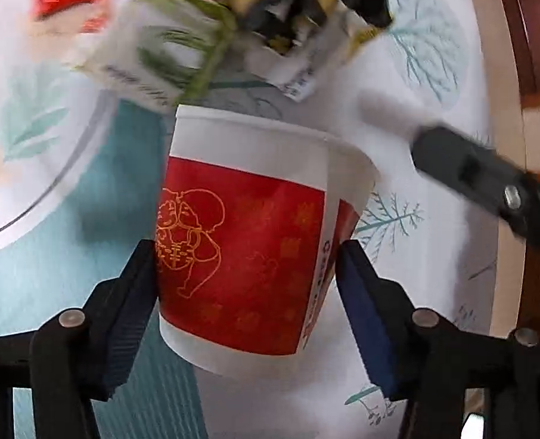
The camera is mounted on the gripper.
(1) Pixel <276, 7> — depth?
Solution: 114mm
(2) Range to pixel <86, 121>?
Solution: 129mm
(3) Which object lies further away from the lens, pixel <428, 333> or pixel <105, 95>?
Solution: Pixel <105, 95>
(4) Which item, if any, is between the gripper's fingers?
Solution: A red and white cup is between the gripper's fingers.
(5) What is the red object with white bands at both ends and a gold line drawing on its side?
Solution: a paper cup
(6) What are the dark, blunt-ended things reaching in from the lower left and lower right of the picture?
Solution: They are the fingers of the gripper.
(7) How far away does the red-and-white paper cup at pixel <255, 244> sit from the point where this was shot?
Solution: 94mm
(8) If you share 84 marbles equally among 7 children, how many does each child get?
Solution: Each child gets 12 marbles.
